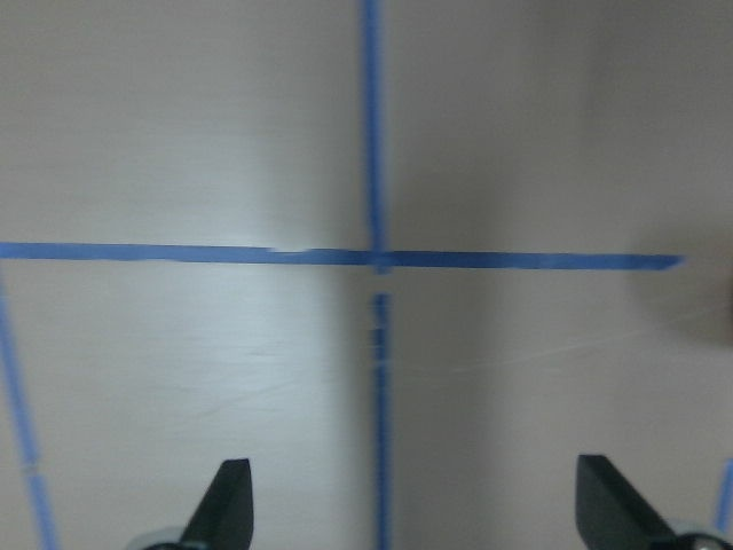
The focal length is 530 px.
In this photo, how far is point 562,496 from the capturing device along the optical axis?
37.1 cm

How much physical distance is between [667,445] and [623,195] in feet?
0.579

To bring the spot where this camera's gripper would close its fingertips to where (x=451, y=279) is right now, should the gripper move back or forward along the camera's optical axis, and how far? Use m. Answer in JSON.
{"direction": "forward", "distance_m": 0.167}

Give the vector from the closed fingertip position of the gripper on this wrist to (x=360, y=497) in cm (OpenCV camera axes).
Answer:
(-1.9, 9.7, 21.1)

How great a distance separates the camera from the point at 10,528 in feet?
1.240

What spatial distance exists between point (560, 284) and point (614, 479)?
0.701 feet

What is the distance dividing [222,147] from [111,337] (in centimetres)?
14.1

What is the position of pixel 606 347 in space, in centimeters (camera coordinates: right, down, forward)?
(15.1, 4.5, 34.0)

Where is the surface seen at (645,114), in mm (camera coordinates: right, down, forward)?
(156, -92, 300)

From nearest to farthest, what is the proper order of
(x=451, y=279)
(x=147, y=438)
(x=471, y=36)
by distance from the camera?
(x=471, y=36)
(x=451, y=279)
(x=147, y=438)

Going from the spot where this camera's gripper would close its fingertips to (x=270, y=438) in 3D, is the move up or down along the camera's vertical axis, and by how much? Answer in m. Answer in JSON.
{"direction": "down", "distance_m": 0.051}

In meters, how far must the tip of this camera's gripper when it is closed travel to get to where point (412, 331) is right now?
0.178

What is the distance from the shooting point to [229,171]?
1.010 feet

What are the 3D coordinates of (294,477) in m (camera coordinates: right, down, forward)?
(-0.051, 0.138, 0.366)

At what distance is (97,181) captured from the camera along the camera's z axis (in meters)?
0.309

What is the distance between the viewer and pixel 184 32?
0.286m

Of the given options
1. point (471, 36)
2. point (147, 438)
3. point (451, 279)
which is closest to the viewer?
point (471, 36)

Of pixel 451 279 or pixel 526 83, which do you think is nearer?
pixel 526 83

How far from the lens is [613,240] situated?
1.051 feet

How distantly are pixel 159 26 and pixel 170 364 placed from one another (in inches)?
7.88

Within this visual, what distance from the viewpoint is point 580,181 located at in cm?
31.1

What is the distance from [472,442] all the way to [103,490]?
258 millimetres

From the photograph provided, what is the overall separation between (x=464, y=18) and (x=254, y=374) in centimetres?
24.5

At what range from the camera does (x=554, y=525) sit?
378 mm

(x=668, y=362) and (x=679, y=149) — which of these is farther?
(x=668, y=362)

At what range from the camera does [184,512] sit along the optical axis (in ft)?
1.228
